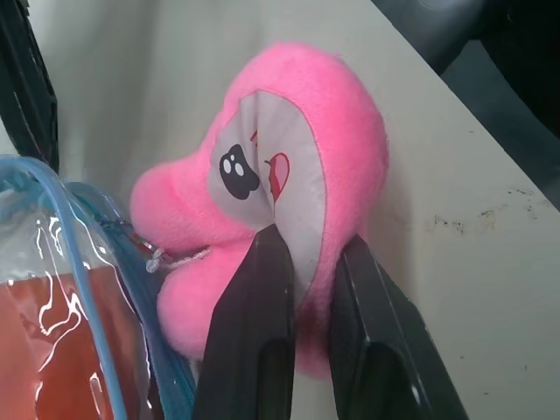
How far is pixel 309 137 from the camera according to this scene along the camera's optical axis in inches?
3.04

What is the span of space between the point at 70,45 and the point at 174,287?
17.4cm

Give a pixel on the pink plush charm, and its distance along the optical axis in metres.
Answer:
(289, 167), 0.081 metres

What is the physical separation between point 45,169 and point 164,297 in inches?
2.90

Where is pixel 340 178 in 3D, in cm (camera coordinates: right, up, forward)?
(1.3, 0.7, 7.3)

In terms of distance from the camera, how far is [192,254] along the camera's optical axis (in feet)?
0.45

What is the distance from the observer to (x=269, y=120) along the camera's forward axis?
0.09 m

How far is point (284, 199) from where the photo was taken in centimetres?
8.0

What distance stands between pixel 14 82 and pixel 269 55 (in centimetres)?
10.4

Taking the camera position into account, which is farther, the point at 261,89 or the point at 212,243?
the point at 212,243

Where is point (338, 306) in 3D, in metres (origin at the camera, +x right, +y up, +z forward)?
(0.011, -0.019, 0.067)

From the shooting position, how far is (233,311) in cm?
6.3

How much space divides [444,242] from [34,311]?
15.4 cm

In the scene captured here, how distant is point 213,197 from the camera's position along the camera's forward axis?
12.1 cm

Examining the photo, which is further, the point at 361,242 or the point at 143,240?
the point at 143,240

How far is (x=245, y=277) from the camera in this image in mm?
65

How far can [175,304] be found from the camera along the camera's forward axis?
121 mm

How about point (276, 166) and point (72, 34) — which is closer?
point (276, 166)
